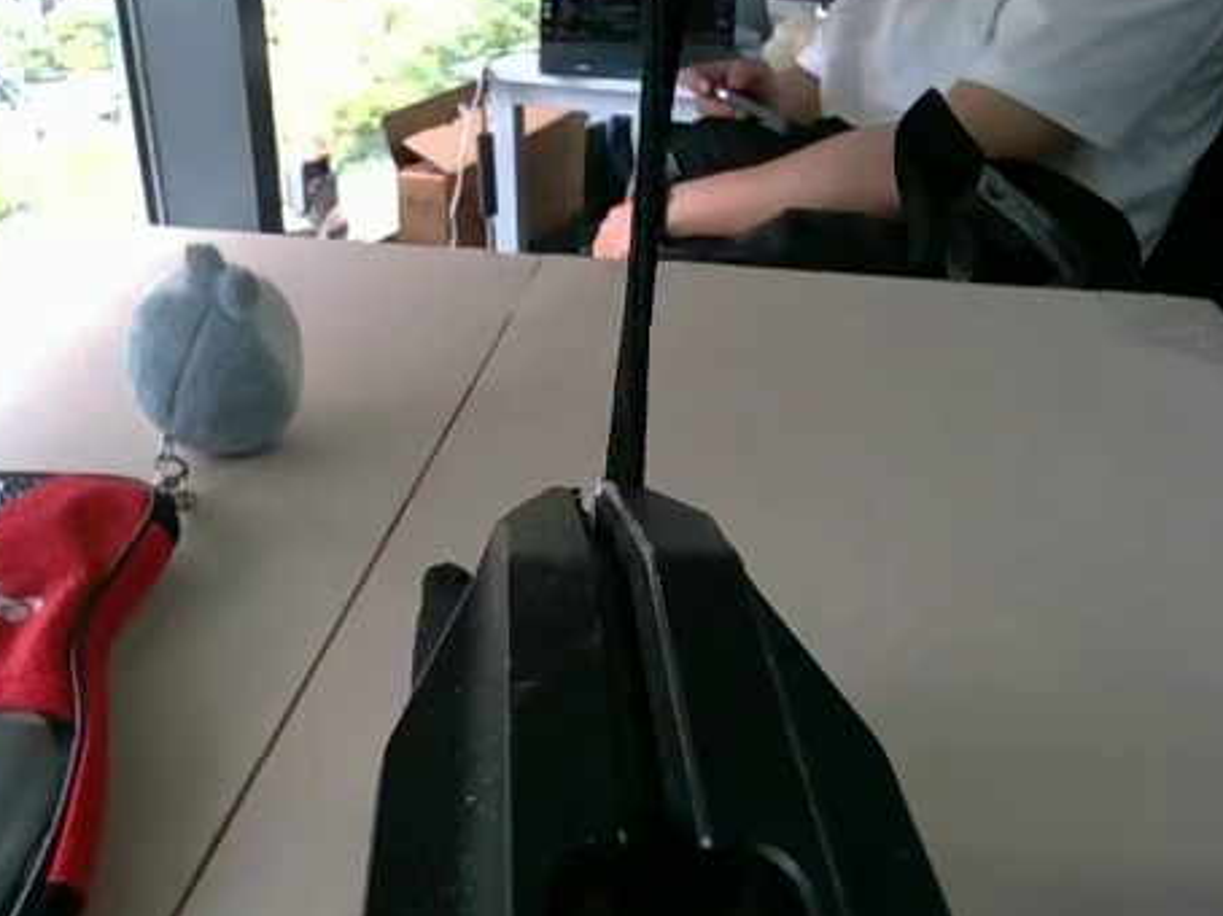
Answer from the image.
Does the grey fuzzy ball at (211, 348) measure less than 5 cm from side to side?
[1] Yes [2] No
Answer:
2
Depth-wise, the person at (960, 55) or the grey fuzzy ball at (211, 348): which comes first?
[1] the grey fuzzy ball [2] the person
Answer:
1
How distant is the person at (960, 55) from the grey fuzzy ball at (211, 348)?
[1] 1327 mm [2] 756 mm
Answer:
2
